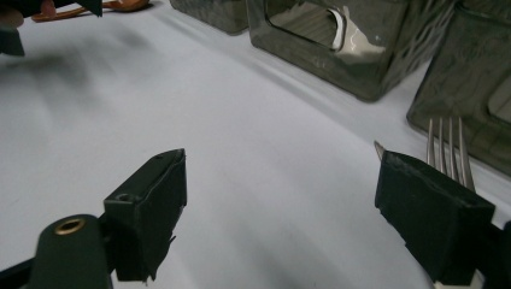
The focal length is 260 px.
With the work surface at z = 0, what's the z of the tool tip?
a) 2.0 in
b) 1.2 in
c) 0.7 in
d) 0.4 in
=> a
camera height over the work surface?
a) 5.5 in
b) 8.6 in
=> a
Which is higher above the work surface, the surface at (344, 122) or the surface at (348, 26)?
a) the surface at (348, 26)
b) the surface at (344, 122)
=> a
